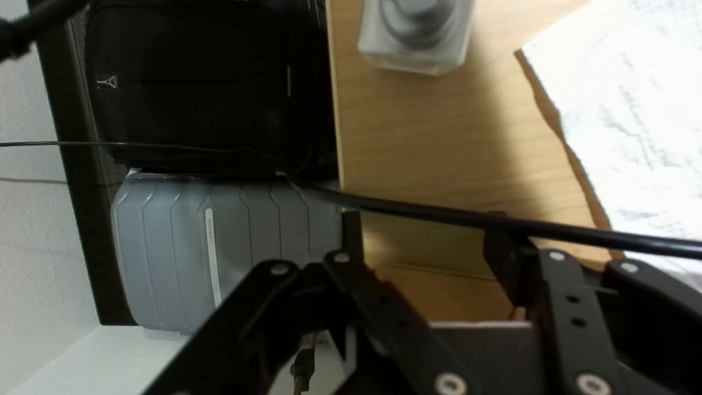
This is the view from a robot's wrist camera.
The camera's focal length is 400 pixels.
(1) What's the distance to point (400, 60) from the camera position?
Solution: about 12.8 centimetres
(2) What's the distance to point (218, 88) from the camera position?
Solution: about 70.4 centimetres
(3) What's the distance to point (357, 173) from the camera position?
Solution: about 17.6 centimetres
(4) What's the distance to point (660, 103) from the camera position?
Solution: about 15.4 centimetres
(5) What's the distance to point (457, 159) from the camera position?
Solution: about 16.9 centimetres
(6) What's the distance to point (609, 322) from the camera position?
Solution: about 11.6 centimetres
